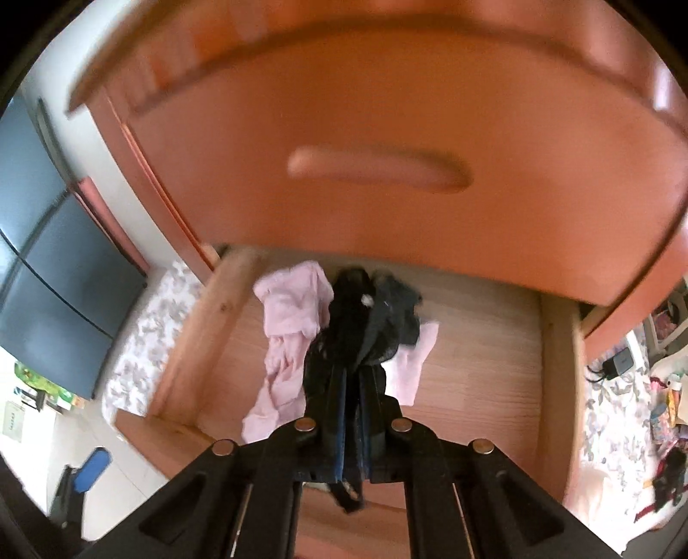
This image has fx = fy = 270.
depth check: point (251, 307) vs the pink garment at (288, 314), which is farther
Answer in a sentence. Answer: Of the two, point (251, 307) and the pink garment at (288, 314), the farther is point (251, 307).
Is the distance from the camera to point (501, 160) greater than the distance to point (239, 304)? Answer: No.
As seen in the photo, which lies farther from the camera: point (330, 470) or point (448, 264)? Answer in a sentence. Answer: Given point (330, 470) and point (448, 264), the farther one from the lens is point (448, 264).
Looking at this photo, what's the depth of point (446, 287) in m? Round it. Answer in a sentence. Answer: The z-distance from the camera to point (446, 287) is 0.28 metres.
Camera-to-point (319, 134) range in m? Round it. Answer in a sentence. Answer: The camera is separated from point (319, 134) by 0.11 metres.
